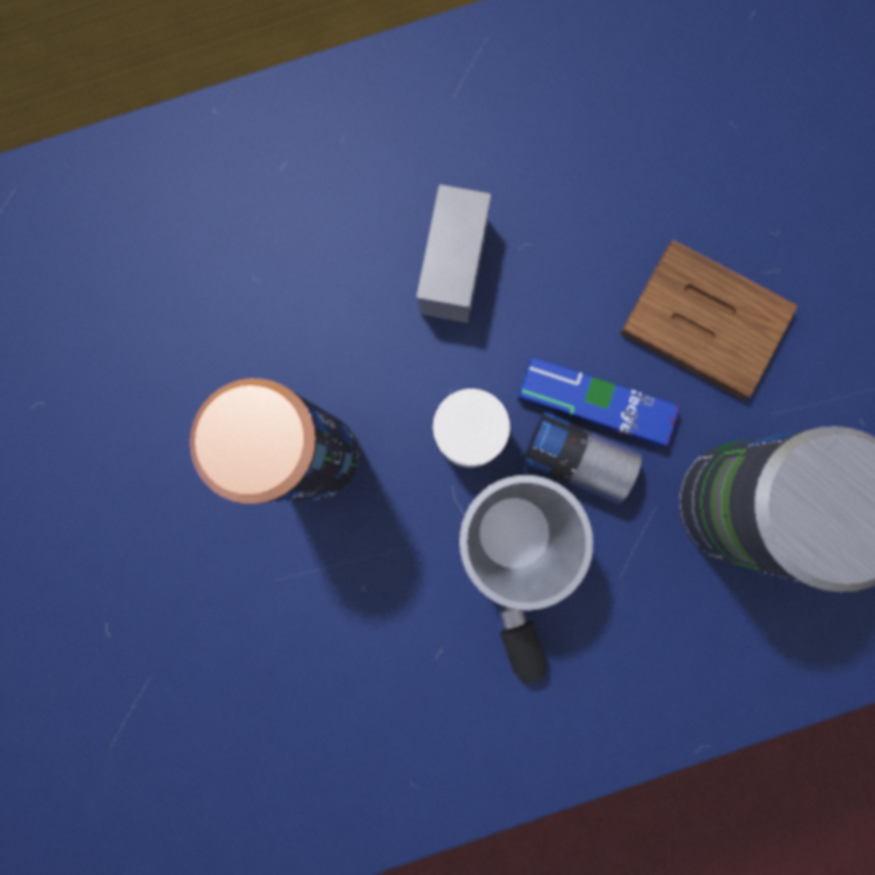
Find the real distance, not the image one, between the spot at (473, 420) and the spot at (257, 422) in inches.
5 in

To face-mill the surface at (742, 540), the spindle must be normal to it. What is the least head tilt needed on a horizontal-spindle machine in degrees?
0°

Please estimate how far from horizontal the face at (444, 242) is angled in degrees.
0°

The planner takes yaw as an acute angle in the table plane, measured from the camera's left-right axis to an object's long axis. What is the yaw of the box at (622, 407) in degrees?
19°

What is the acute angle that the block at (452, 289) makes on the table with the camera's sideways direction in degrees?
79°

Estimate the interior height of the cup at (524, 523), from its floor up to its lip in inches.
3 in

